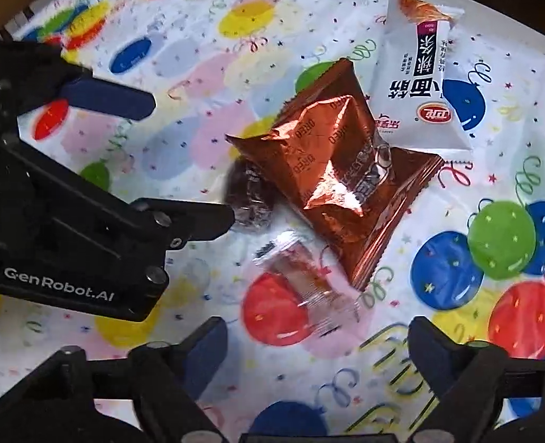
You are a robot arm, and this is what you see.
What is the true 3D distance from pixel (361, 203) to the small candy at (306, 284)?
Around 5.5 centimeters, point to point.
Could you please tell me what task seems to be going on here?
A gripper seems to be picking up or sorting small wrapped items on a table.
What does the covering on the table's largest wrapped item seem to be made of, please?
It seems to be made of shiny foil or plastic film.
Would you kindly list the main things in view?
Gripper parts, several wrapped snacks, colourful dotted tablecloth
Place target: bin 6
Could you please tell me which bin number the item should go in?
The item should go in bin 6.
